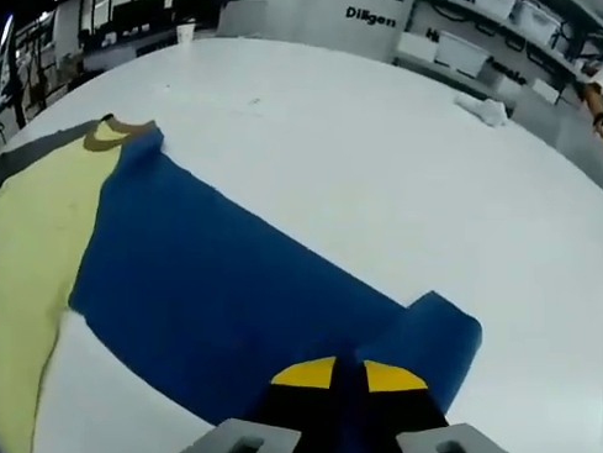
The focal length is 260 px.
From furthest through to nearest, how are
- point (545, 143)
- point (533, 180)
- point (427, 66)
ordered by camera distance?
point (427, 66) > point (545, 143) > point (533, 180)

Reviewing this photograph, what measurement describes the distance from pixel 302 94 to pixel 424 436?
0.411 m

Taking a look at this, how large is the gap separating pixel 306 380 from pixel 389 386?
0.031 m

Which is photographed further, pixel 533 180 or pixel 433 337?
pixel 533 180

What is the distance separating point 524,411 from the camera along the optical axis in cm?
9.0

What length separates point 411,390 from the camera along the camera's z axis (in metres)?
0.072

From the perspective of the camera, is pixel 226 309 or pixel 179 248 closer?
pixel 226 309

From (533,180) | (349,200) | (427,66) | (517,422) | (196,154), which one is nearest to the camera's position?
(517,422)

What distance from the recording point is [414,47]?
138.8cm

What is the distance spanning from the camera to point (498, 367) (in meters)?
0.116

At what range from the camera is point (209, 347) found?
0.395 feet

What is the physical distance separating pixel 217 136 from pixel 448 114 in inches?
17.06

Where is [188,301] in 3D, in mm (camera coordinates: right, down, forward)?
(-67, 41, 136)

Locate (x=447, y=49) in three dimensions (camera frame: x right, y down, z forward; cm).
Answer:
(100.6, -135.7, 139.9)

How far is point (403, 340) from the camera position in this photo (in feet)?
0.393

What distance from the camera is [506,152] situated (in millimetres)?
362

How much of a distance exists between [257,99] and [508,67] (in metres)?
2.498

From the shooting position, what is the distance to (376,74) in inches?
21.33

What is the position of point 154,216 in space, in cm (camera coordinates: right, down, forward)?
(-11.1, -0.9, 17.4)

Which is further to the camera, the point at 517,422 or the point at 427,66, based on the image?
the point at 427,66

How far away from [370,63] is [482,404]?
80.4cm

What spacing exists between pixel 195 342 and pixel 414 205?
0.198 meters

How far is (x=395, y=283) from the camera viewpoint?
0.519ft
